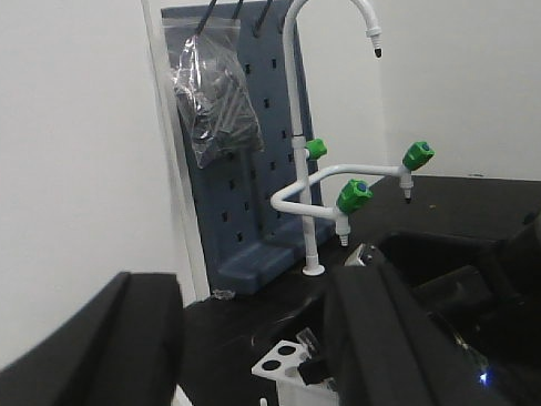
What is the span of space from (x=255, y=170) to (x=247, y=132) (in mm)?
143

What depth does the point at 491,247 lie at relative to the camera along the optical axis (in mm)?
605

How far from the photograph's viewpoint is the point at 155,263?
992mm

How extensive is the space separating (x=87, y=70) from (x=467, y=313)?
0.642 meters

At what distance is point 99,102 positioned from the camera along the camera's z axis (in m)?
0.864

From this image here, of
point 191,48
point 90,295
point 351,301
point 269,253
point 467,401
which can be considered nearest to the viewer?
point 467,401

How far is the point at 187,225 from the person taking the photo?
1035 mm

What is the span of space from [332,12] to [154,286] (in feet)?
4.371

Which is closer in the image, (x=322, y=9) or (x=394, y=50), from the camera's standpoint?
(x=322, y=9)

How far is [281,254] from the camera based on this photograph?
3.647 ft

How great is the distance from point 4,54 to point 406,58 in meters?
1.073

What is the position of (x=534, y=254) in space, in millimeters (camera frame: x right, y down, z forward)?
(259, 50, 552)

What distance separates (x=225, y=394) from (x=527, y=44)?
1061 millimetres

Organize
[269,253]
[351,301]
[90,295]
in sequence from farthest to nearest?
[269,253]
[90,295]
[351,301]

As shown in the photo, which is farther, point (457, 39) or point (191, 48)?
point (457, 39)

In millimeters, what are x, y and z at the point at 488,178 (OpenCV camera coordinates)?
(582, -68, 1483)

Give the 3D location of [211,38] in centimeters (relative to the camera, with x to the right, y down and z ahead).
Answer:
(-10.8, -30.2, 98.2)

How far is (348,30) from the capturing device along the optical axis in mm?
1411

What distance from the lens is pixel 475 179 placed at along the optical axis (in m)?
1.503

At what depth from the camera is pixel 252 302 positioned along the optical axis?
103.6 centimetres

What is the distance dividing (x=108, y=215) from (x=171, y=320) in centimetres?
83.0

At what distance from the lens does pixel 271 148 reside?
1.186m

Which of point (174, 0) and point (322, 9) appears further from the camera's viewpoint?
point (322, 9)
